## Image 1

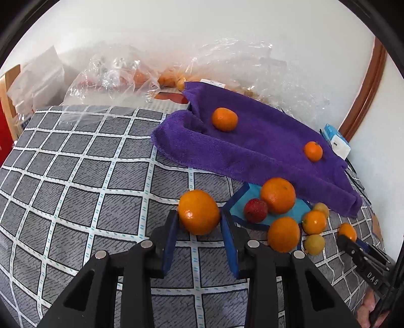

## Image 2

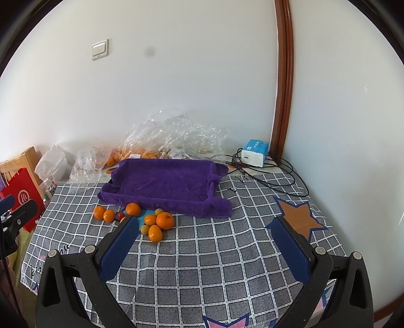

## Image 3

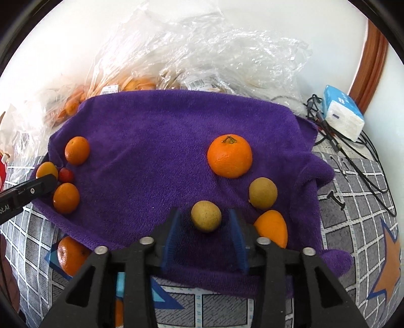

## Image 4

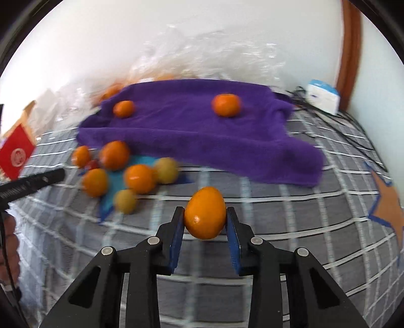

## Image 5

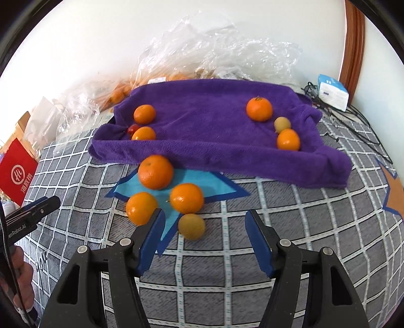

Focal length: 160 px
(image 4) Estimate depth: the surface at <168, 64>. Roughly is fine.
35cm

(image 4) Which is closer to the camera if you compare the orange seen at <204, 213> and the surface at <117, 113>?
the orange seen at <204, 213>

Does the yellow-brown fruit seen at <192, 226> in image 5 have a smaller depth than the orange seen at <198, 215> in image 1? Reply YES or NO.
NO

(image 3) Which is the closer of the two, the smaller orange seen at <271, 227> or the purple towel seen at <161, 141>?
the smaller orange

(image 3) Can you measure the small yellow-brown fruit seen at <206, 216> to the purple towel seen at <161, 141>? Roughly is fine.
11cm

